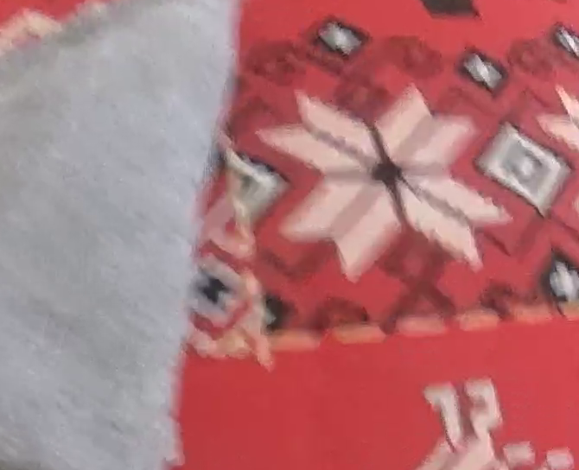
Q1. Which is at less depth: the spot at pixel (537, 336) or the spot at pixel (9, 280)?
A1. The spot at pixel (9, 280).

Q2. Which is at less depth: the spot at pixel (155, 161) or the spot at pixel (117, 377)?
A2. The spot at pixel (117, 377).

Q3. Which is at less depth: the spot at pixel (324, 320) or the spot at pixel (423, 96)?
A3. The spot at pixel (324, 320).

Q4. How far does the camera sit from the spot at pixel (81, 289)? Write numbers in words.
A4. Eight inches.

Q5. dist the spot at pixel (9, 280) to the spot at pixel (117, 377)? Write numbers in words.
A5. Two inches.

